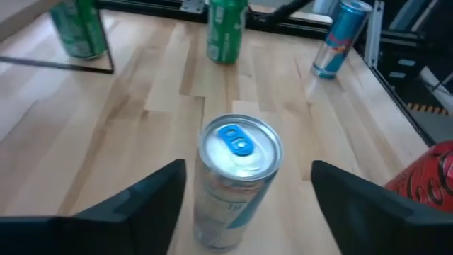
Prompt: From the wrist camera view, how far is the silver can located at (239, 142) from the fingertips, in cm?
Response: 3 centimetres

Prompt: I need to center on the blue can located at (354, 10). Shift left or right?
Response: right

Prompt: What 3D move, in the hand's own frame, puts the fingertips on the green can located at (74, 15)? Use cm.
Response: left: 24 centimetres, up: 10 centimetres, forward: 28 centimetres

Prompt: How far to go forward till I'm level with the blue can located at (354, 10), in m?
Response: 0.32 metres

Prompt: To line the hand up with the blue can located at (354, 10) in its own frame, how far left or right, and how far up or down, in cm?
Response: right: 20 centimetres, up: 11 centimetres

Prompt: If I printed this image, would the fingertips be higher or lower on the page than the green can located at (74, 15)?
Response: lower

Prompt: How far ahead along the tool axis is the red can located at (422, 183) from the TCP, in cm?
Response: 8 centimetres

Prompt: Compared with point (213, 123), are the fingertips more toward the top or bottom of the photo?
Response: bottom

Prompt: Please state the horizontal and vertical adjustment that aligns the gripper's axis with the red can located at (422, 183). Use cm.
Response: right: 16 centimetres, down: 6 centimetres

